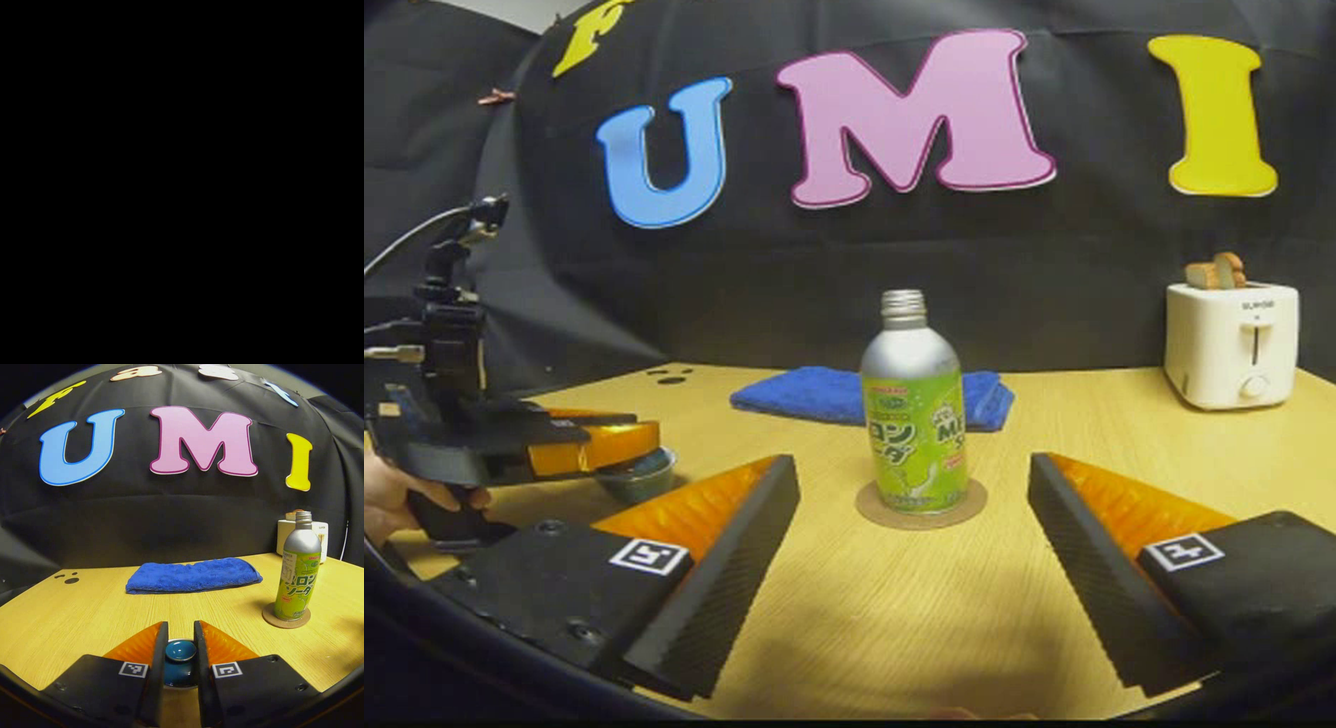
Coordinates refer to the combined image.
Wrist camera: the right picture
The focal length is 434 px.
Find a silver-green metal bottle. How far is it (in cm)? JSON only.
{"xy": [915, 413], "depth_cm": 25.8}
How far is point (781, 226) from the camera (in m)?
0.61
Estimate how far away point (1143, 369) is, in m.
0.56
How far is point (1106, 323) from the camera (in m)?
0.56
